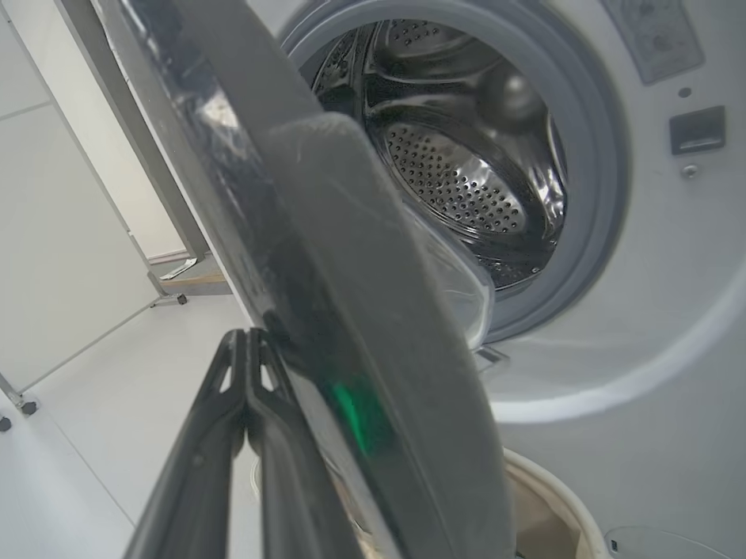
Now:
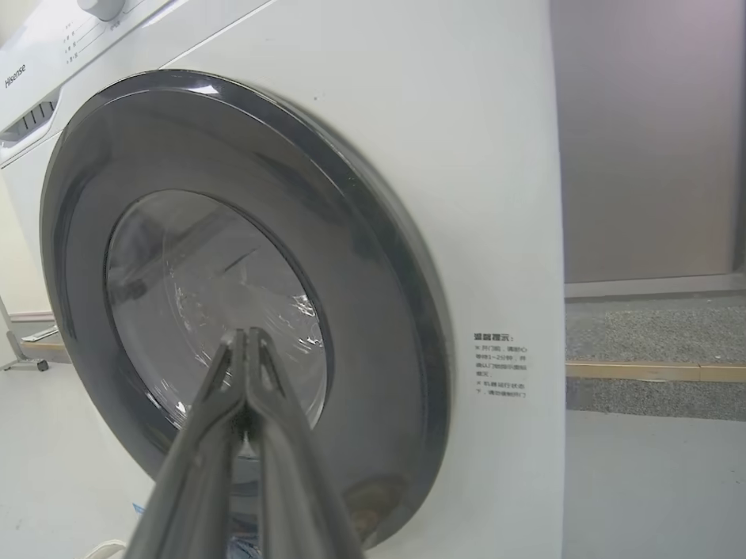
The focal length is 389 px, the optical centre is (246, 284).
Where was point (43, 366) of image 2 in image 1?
[182, 299]
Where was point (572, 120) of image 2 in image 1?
out of view
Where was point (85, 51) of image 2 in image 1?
out of view
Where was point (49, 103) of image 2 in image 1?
out of view
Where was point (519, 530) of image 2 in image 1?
out of view
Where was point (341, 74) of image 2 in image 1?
out of view
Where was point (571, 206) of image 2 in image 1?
out of view
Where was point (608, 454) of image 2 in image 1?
out of view
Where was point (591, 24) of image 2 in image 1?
out of view
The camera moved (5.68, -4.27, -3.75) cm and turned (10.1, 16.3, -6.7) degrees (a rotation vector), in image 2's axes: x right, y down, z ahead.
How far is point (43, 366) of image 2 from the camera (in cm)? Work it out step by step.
In image 1: (182, 299)
Lens distortion: small
Corrected for the turn = (182, 299) rotated by (-10.1, -16.3, 6.7) degrees = (50, 358)
Shift in y = 358 - 366 = -8 px, too small to triangulate
Depth ≈ 194.1 cm
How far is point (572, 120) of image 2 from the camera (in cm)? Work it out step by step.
In image 1: out of view, so can't triangulate
Depth ≈ 88.0 cm
